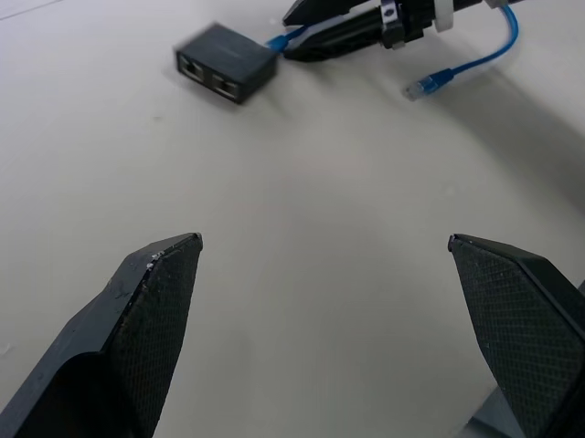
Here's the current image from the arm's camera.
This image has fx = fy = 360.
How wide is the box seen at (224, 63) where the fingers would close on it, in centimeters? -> 5.5 centimeters
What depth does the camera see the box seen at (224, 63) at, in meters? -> 0.220 meters
